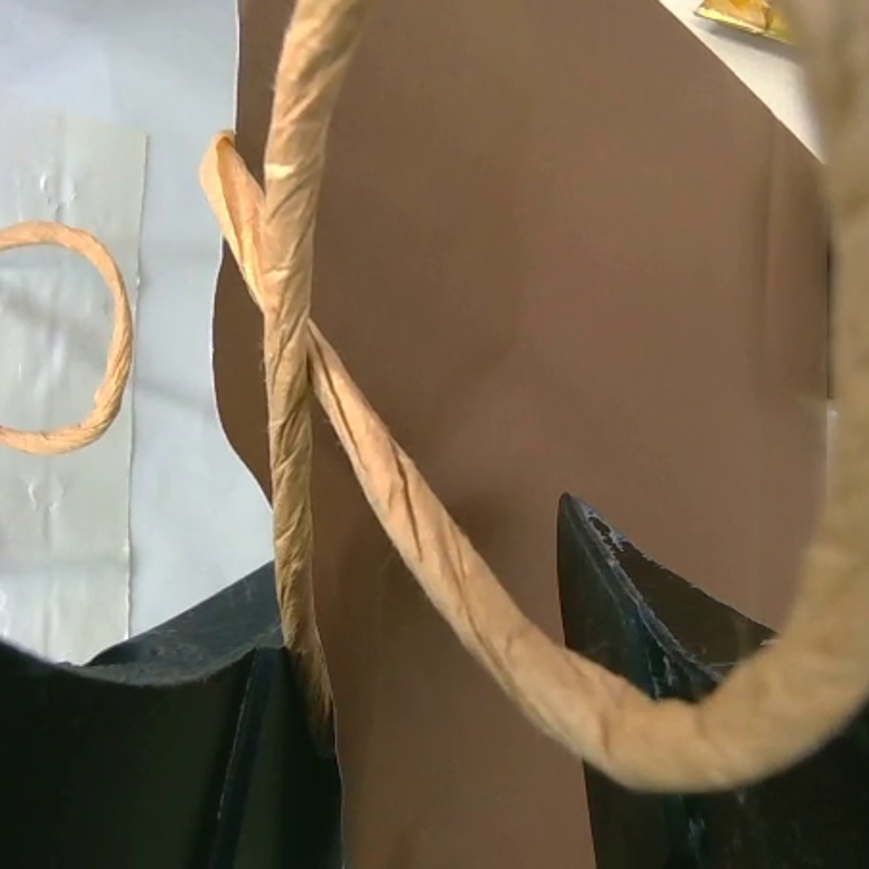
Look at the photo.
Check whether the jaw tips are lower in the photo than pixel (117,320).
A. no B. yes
B

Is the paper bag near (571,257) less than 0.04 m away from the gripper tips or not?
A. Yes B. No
B

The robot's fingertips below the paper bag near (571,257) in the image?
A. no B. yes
B

